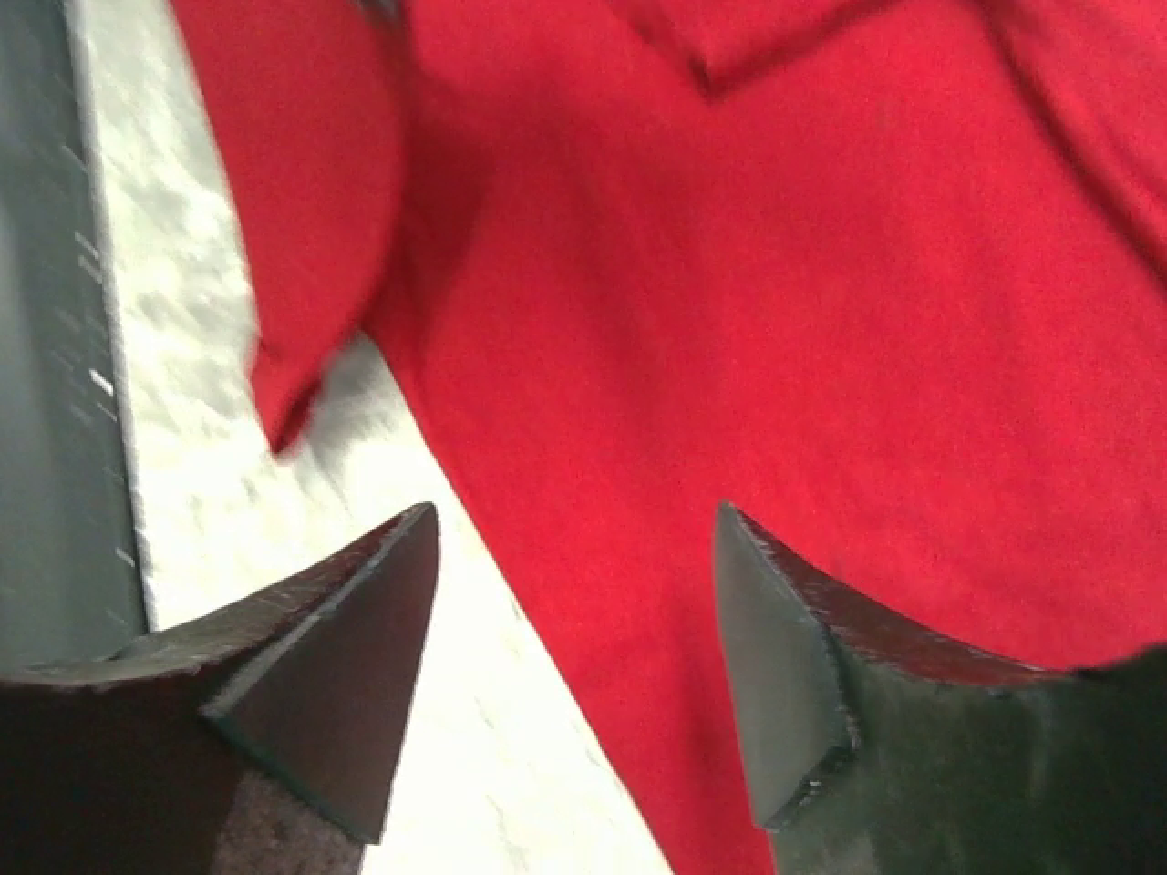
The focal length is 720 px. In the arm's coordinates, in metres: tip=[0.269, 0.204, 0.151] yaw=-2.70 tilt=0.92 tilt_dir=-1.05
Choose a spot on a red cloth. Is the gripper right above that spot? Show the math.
Red cloth: at (836, 290)
Spot straight below the gripper: (624, 495)
Gap right in the image ≈ 0.083 m
Gap up in the image ≈ 0.080 m
Image right, in the arm's axes = (cos(yaw), sin(yaw)) = (cos(-2.70), sin(-2.70)) = (-0.904, -0.427)
Image up, in the arm's axes = (-sin(yaw), cos(yaw)) = (0.427, -0.904)
Move = gap right × image right + gap up × image up = 0.083 × (-0.904, -0.427) + 0.080 × (0.427, -0.904) = (-0.041, -0.108) m
Target = tip + move = (0.269, 0.204) + (-0.041, -0.108) = (0.228, 0.096) m
Length of the move = √((-0.041)² + (-0.108)²) = 0.116 m
Lined up (within 0.02 m)? 0.116 ≥ 0.02, so no
